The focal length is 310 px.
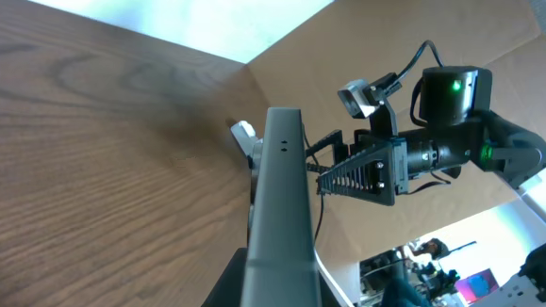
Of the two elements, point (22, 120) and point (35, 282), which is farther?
point (22, 120)

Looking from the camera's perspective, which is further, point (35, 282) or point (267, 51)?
point (267, 51)

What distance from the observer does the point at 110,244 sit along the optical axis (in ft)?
0.93

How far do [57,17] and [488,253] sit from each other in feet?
12.55

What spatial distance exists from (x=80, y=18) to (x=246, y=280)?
0.48 m

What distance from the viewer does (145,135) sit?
1.337ft

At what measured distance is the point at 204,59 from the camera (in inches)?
29.39

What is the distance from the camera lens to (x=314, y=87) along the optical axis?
1.02 metres

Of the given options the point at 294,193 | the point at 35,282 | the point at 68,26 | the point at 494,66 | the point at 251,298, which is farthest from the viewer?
the point at 494,66

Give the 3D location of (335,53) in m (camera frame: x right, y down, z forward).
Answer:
(0.198, -0.320, 0.978)

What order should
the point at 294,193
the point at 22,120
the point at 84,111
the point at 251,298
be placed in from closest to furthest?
the point at 251,298
the point at 294,193
the point at 22,120
the point at 84,111

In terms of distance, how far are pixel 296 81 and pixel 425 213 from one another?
608mm

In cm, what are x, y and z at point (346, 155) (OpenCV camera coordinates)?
(10.0, 0.3, 41.7)

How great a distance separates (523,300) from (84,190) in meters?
0.60

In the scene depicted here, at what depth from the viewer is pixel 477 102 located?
13.60 inches

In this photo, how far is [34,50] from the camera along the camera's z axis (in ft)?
1.04

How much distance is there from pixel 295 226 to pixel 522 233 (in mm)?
3839

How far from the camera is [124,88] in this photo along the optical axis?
41.8cm

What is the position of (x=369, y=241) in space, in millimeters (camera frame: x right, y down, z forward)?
(336, 308, 1065)

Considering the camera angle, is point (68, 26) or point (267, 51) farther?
point (267, 51)

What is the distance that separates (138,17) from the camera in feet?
1.63

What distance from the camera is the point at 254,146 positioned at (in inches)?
24.89

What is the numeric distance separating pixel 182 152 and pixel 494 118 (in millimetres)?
414
